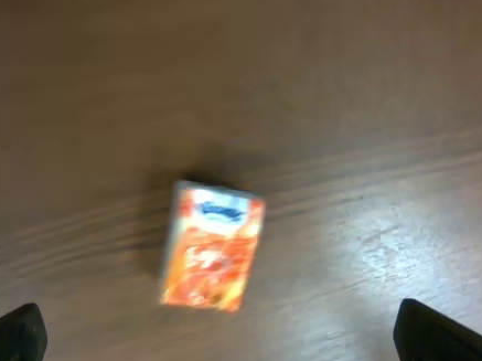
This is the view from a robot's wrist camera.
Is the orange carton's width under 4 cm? no
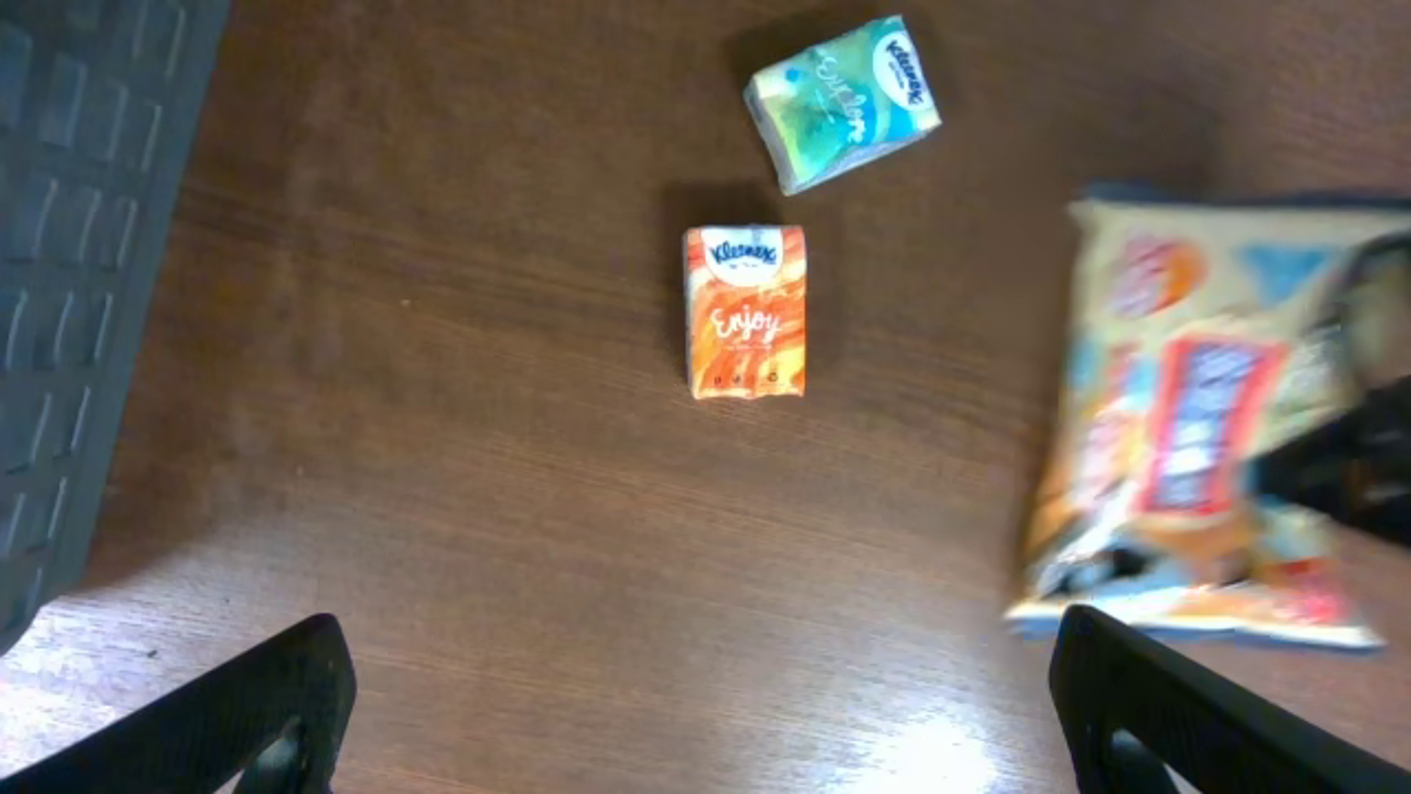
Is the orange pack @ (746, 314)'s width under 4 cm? no
